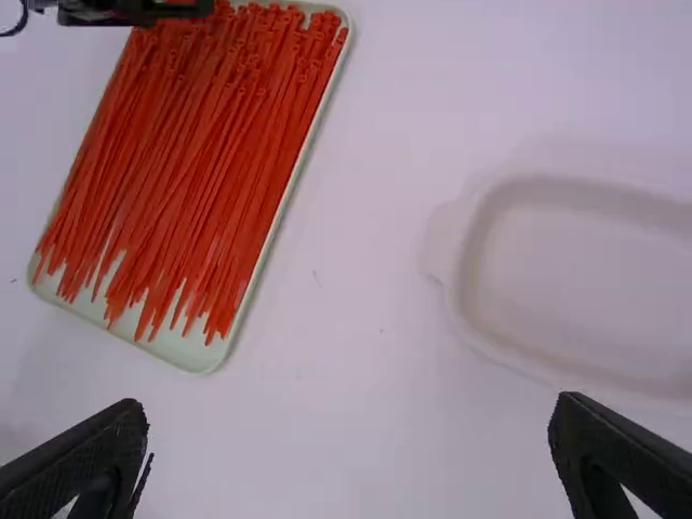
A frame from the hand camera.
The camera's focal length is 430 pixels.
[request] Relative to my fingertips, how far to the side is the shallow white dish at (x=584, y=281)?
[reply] 176 millimeters to the right
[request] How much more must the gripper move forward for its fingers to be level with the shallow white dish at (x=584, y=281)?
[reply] 209 millimeters
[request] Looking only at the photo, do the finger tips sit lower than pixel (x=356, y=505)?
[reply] no
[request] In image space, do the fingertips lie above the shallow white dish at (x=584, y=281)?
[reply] no
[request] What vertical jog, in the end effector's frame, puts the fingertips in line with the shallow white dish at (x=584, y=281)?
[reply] 76 millimeters down
